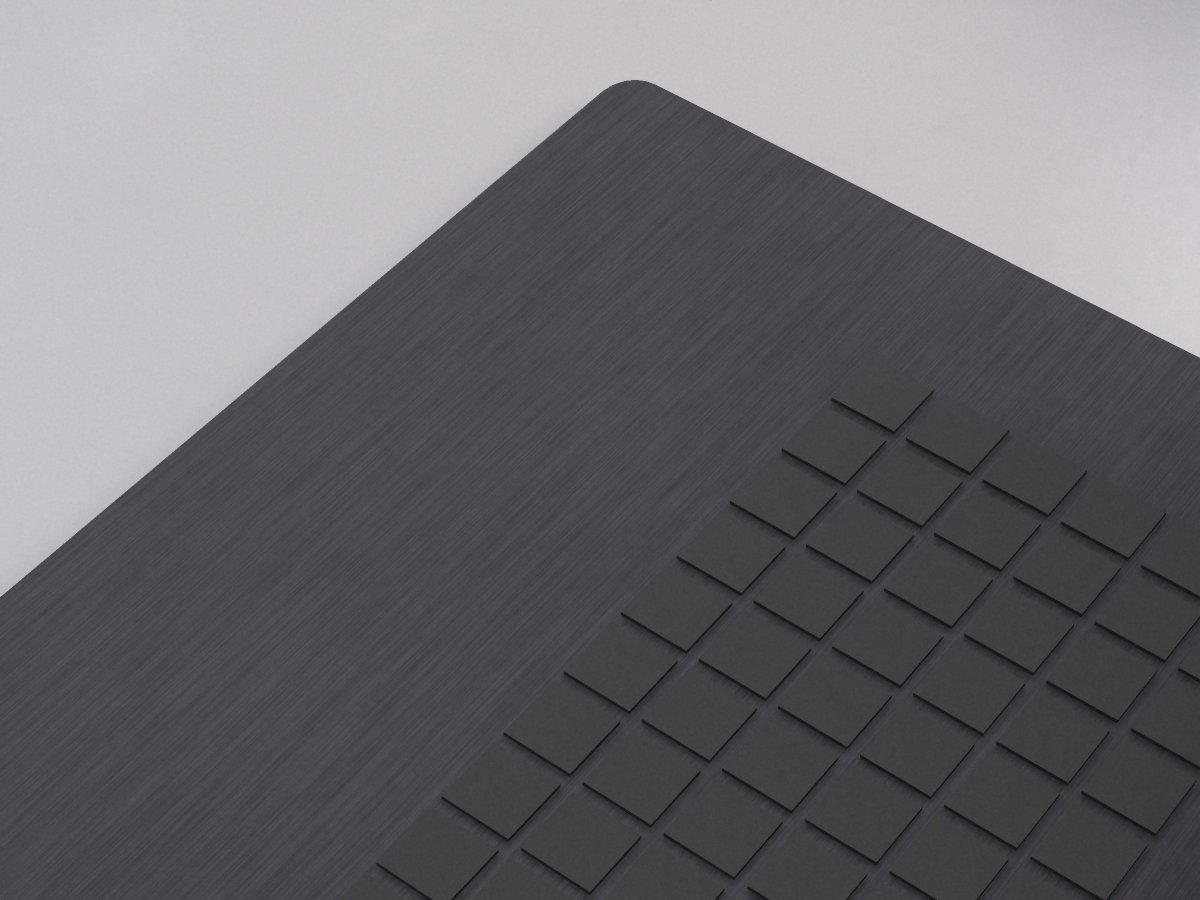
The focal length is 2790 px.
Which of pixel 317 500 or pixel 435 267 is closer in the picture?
pixel 317 500

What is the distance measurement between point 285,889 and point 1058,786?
0.484ft

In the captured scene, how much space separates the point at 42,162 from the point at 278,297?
0.242 feet

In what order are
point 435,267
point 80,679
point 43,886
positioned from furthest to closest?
1. point 435,267
2. point 80,679
3. point 43,886

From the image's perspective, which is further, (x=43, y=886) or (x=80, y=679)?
(x=80, y=679)

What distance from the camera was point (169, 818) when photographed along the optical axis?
0.522 metres

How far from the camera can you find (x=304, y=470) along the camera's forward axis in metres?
0.582

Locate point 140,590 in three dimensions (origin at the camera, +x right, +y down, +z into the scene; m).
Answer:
(-0.092, 0.028, 0.559)

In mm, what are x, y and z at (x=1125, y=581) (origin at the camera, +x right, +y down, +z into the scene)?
(107, 27, 569)

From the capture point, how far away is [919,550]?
0.571m

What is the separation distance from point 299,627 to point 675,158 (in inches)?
6.40

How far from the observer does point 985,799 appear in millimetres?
529

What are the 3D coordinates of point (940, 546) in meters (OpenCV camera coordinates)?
(0.070, 0.020, 0.574)

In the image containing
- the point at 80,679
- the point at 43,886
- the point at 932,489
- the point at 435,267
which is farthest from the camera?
the point at 435,267

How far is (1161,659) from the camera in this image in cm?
55.5

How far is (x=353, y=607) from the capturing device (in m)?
0.558

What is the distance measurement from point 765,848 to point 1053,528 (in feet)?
0.337

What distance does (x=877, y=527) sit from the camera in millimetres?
575

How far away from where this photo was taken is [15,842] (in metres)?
0.517

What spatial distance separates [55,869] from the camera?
51.3 cm

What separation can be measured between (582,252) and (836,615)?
0.117 meters
